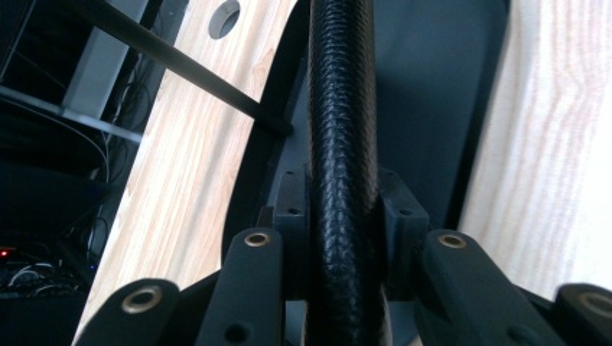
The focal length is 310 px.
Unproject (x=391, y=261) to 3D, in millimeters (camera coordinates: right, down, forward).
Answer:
(22, 23, 80)

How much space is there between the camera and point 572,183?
0.157 metres

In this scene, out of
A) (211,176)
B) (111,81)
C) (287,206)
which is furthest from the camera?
(111,81)

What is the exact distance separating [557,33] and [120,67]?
5.097 ft

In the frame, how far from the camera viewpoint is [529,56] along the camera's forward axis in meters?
0.180

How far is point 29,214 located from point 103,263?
1.116 m

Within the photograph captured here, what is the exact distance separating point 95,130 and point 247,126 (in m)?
1.606

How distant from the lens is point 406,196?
0.089 metres

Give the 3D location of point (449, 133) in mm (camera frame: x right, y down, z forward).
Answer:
(88, -25, 193)

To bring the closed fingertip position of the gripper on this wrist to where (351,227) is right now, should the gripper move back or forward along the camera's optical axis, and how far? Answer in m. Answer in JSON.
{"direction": "back", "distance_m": 0.031}

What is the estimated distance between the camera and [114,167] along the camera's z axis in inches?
61.07

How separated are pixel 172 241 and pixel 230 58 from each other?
0.645 ft

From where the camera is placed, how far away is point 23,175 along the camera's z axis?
1.072 metres

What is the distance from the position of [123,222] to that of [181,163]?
4.32 inches

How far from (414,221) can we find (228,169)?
0.770ft

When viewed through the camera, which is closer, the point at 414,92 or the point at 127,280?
the point at 414,92

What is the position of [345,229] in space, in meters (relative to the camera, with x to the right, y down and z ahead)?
(0.010, 0.015, 0.082)

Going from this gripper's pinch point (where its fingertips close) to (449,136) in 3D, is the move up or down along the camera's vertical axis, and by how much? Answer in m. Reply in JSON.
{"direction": "up", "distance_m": 0.030}

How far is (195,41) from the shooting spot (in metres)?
0.371

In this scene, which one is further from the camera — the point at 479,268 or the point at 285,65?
the point at 285,65

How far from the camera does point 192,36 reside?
1.237 ft

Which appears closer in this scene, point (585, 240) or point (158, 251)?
point (585, 240)

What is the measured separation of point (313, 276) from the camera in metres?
0.081

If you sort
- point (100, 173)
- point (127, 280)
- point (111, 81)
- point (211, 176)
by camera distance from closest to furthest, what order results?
1. point (211, 176)
2. point (127, 280)
3. point (111, 81)
4. point (100, 173)

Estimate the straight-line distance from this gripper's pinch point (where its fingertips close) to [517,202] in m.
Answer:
0.117

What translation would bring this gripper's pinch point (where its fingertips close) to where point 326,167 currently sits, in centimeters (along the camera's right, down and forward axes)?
(-0.4, -0.9, -2.4)

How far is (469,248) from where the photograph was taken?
0.069 m
